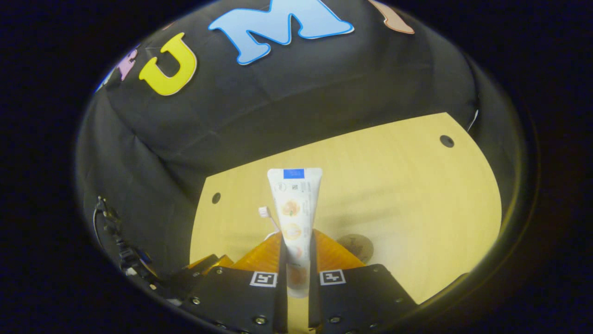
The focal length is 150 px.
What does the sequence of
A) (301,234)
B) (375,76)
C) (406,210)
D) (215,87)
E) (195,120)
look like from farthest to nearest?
(195,120), (215,87), (375,76), (406,210), (301,234)

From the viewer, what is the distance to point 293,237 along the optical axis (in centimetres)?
11.7

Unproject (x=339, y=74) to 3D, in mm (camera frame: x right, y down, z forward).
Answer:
(131, -337, 359)

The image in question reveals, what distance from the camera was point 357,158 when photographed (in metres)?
0.415

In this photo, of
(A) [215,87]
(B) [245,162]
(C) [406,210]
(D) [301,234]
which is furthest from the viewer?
(B) [245,162]

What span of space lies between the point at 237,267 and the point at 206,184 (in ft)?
2.760

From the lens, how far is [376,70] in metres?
0.324

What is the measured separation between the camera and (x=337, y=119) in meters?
0.508

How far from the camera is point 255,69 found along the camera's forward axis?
350mm

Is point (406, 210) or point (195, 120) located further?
point (195, 120)

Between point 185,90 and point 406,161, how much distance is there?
2.631ft

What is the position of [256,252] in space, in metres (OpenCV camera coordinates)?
(-0.032, 0.073, 0.098)

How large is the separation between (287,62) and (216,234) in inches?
29.97

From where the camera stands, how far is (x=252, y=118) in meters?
0.514

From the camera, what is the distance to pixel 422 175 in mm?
285

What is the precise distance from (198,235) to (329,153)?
0.742m

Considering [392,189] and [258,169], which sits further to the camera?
[258,169]

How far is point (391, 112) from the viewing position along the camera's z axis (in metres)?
0.454

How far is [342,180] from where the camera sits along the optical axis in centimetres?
39.8

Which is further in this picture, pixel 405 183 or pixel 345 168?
pixel 345 168

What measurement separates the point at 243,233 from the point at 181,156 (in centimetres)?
62.3

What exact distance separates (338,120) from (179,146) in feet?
2.575

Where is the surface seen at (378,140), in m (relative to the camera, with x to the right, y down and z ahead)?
(0.262, -0.112, 0.422)
